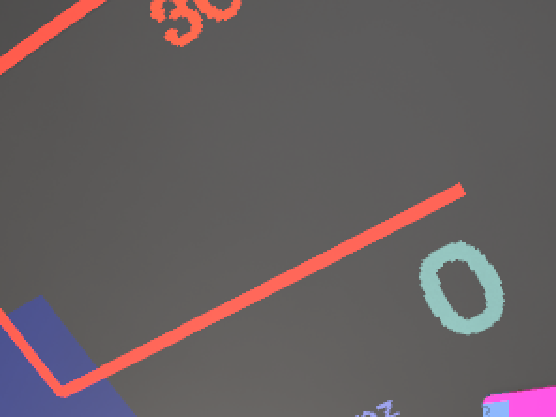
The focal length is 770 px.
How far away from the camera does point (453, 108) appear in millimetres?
190

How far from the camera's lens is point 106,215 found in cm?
20.7

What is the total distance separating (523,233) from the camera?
20.1 centimetres

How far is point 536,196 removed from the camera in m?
0.196
